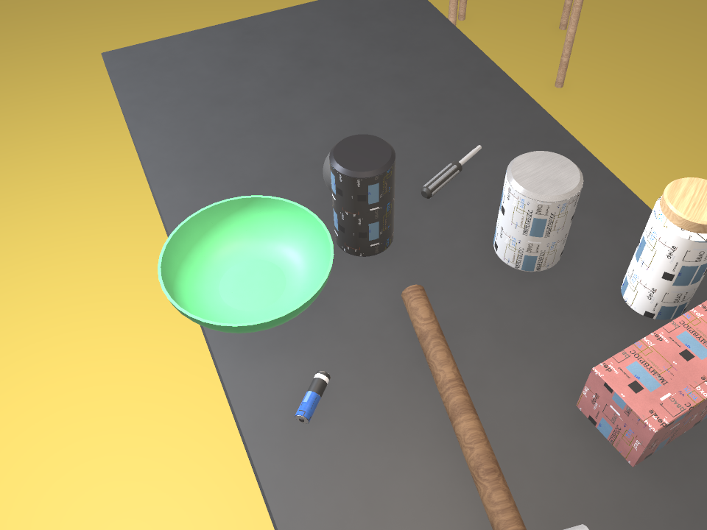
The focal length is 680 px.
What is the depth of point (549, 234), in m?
0.678
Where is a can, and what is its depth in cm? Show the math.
Position in the image: (363, 193)
Edges: (362, 134), (362, 256)
Span in pixels = 256 - 134 = 122 px
True span ≈ 13.2 cm
Distance from the camera = focal length * true span / span in pixels = 680 * 13.2 / 122 = 73.6 cm
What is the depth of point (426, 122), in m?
0.900
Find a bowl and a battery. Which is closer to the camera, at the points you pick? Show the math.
Bowl: pixel (246, 263), depth ≈ 73.9 cm
Battery: pixel (312, 397), depth ≈ 61.6 cm
Compare the depths: 61.6 < 73.9
Answer: battery
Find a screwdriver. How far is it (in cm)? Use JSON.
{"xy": [445, 175], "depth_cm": 80.7}
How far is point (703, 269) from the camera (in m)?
0.620
